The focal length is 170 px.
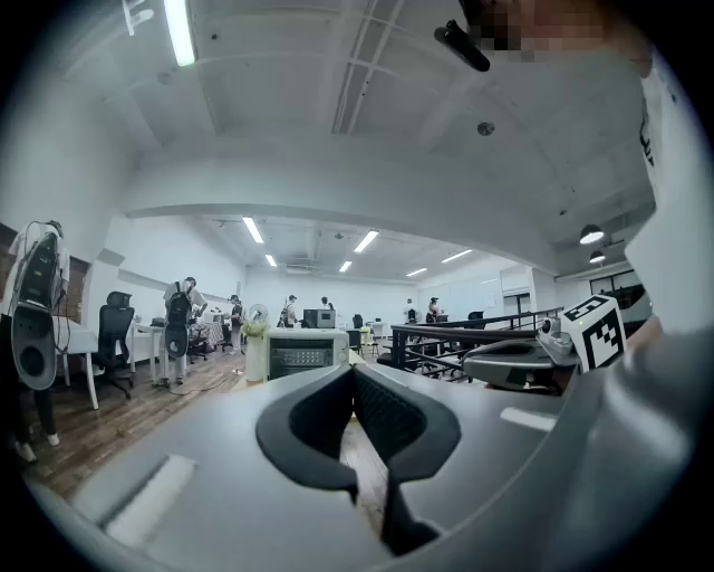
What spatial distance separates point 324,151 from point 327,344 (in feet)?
7.132

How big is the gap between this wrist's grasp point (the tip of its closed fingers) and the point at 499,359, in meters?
0.189

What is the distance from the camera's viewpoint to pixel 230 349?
3.893 m

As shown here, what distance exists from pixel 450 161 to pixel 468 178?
1.742 ft

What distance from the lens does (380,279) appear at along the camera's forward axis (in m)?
6.144

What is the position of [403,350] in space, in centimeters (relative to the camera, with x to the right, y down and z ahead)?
(48.5, 66.8, 155.3)

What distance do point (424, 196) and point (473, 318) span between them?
2187mm

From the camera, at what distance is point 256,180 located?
58.57 inches

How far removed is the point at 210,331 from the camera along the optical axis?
319.8 centimetres

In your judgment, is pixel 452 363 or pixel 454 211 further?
pixel 454 211

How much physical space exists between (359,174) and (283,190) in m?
0.929

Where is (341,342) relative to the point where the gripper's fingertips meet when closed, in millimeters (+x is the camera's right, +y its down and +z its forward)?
(-71, 254, 722)

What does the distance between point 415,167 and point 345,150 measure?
3.537 ft

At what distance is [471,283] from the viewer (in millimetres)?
5317

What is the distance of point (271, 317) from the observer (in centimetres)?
507.9

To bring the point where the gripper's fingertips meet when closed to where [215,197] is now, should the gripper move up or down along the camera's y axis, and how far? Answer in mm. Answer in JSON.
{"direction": "up", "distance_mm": 944}

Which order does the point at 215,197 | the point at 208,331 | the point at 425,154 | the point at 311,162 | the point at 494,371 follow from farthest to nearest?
the point at 208,331, the point at 425,154, the point at 311,162, the point at 215,197, the point at 494,371

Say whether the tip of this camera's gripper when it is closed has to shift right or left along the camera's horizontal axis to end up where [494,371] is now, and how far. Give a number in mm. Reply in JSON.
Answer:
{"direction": "right", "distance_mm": 165}

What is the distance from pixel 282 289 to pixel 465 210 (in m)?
5.302

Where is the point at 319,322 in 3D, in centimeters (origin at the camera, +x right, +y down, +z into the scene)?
(-76.0, 87.0, 358.2)

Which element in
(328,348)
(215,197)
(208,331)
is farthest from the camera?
(208,331)

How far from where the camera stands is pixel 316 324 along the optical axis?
363.6 centimetres

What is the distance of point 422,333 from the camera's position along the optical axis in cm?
130.4

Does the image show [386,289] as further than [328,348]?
Yes

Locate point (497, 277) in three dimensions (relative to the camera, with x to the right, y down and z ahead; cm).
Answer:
(474.0, -17.0, 457.9)

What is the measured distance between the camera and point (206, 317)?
315.8cm

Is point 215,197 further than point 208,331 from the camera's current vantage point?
No
